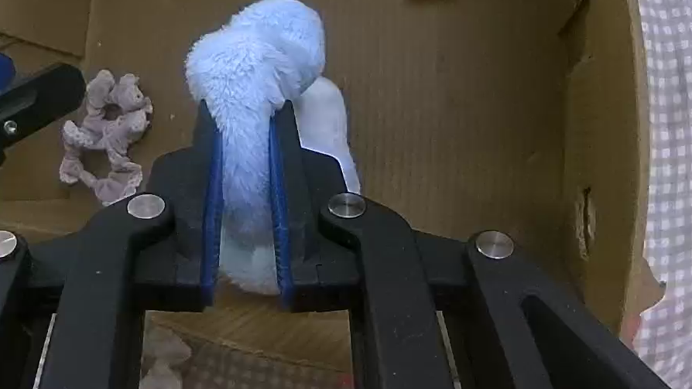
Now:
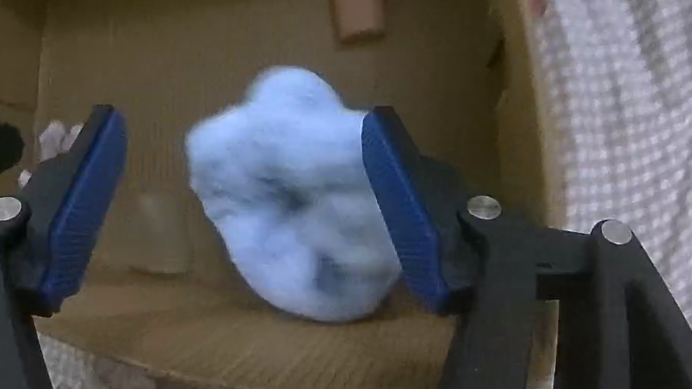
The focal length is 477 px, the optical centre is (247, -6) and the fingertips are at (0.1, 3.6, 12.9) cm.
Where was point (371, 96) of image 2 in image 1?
[438, 57]
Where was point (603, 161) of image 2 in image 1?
[664, 142]
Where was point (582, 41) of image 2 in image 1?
[651, 16]
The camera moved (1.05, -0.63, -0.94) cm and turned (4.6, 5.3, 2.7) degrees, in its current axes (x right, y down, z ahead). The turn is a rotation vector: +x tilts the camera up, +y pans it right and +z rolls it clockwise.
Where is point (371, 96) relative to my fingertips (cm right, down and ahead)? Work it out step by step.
Match in image 1: (438, 57)
Lens distortion: too large to triangulate
Depth by eye ≈ 20.7 cm
Right of the camera ≈ 5.6 cm
Down from the camera ≈ 4.6 cm
Offset = (right, down, depth) − fingertips = (5.6, 4.6, 20.7) − (0.1, 3.6, 12.9) = (5.5, 1.0, 7.8) cm
Would closing now pinch that exact spot? no
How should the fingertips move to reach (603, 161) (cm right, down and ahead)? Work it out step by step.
Match in image 1: (664, 142)
Lens distortion: too large to triangulate
Depth by eye ≈ 15.1 cm
Right of the camera ≈ 15.1 cm
Down from the camera ≈ 7.1 cm
Offset = (right, down, depth) − fingertips = (15.1, 7.1, 15.1) − (0.1, 3.6, 12.9) = (15.0, 3.5, 2.2) cm
Would closing now pinch that exact spot? no
